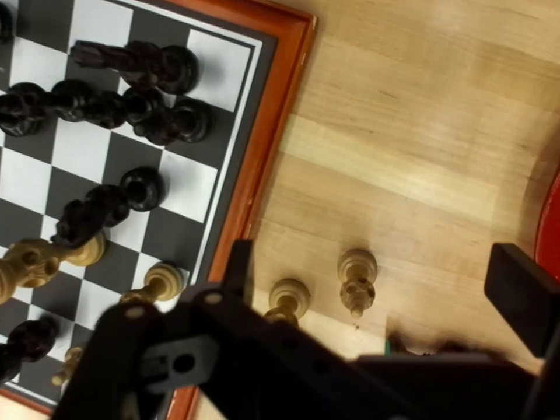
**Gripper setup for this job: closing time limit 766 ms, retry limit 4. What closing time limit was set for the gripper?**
766 ms

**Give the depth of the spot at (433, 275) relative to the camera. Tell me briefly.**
The estimated depth of the spot at (433, 275) from the camera is 11.5 inches.

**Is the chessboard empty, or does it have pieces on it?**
It has pieces on it.

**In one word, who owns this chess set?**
Unknown

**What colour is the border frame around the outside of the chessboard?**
The outer frame is a reddish-orange brown.

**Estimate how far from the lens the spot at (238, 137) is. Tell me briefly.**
The estimated depth of the spot at (238, 137) from the camera is 11.0 inches.

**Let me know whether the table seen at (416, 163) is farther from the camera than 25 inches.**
No

